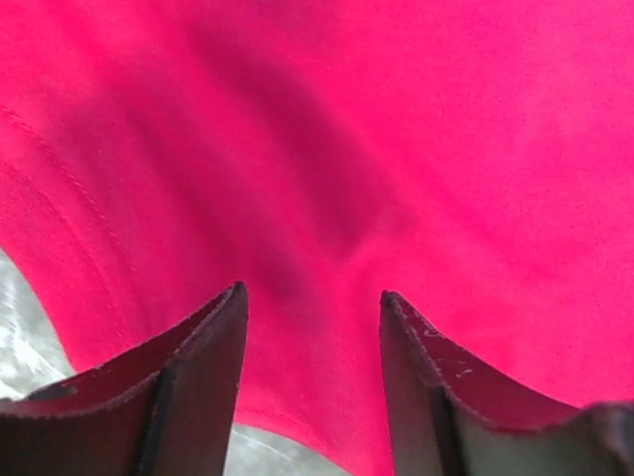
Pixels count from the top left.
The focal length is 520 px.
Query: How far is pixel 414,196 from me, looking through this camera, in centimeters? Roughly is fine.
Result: 17 centimeters
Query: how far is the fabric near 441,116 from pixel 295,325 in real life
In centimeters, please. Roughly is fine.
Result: 8 centimeters
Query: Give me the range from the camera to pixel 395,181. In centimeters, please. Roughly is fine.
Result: 17 centimeters
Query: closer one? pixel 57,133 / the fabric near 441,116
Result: pixel 57,133
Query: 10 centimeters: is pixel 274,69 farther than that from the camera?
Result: yes
